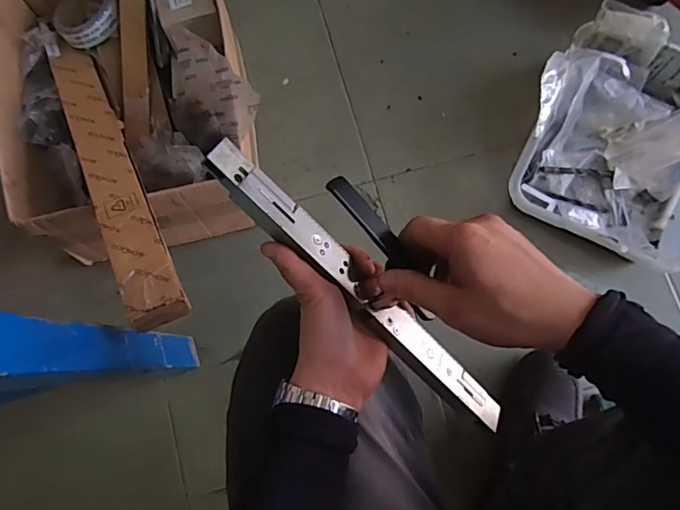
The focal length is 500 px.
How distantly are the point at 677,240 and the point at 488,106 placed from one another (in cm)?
35.9

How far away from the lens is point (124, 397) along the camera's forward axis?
927 mm

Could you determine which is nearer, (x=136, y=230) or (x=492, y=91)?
(x=136, y=230)

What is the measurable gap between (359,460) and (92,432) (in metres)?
0.661

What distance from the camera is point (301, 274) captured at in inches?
15.62

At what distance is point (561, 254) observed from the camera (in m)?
0.832

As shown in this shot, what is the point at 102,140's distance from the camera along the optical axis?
2.106 feet

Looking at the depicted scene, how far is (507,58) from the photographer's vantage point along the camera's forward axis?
0.906 metres

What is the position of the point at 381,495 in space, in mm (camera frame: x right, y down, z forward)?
(34, 198, 415)

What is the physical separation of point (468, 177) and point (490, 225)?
511mm

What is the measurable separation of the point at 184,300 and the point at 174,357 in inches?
7.25

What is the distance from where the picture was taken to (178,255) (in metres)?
0.760

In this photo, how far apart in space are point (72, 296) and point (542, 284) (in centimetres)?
86.4

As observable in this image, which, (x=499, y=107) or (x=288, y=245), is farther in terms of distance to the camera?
(x=499, y=107)

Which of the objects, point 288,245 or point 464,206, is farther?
point 464,206

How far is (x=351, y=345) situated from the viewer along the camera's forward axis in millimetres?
396

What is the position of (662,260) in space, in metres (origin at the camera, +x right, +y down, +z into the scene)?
(0.477, 0.008, 0.769)

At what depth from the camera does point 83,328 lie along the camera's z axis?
18.85 inches

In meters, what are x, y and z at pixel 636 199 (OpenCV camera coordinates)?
(0.481, -0.090, 0.841)

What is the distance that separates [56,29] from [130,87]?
0.515 feet

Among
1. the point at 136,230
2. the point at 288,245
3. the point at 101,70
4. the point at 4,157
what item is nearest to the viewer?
the point at 288,245

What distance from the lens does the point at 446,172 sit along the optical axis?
2.787 ft

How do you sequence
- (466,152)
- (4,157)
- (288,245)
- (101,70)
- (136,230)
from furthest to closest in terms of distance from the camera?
(466,152) → (101,70) → (4,157) → (136,230) → (288,245)
